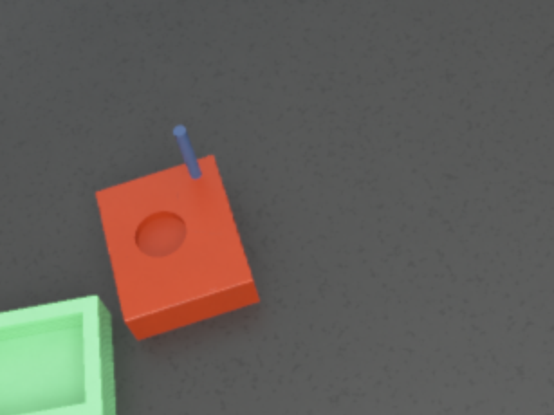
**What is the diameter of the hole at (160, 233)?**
27 mm

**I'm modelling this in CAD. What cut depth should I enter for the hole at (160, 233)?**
6 mm

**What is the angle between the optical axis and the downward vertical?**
33°

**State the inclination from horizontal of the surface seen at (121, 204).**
0°

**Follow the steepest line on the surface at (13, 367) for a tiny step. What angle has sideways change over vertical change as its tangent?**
90°

